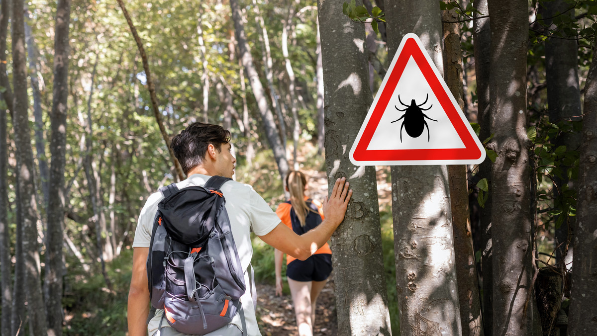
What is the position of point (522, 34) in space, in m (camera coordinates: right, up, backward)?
(1.31, 0.79, -2.48)

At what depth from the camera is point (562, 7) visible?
12.1 ft

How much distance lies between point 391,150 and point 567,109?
8.31 feet

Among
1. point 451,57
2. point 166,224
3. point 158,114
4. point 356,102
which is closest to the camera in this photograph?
point 166,224

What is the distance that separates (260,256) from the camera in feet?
31.4

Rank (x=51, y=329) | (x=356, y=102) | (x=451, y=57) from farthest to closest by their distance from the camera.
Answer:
(x=51, y=329)
(x=451, y=57)
(x=356, y=102)

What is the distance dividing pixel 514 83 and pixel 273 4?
15.3 meters

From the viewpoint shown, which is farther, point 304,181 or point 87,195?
point 87,195

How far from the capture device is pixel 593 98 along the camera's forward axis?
2143mm

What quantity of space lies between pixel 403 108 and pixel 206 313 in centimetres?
124

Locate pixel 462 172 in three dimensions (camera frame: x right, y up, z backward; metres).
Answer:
(1.05, -0.03, -2.70)

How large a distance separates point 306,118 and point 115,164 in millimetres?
8416

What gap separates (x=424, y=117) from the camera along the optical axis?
5.94ft

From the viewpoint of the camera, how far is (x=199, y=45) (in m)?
13.3

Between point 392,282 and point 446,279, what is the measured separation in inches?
221

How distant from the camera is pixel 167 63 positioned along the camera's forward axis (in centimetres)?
1574

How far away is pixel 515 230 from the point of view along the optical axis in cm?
241

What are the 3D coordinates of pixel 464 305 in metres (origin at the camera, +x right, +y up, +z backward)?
(1.02, -0.85, -2.61)

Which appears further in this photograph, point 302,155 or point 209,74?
point 302,155

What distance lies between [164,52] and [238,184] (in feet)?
47.1

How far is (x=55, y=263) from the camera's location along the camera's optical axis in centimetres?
650

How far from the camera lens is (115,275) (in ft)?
33.1

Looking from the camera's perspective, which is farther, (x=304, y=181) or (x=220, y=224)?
(x=304, y=181)
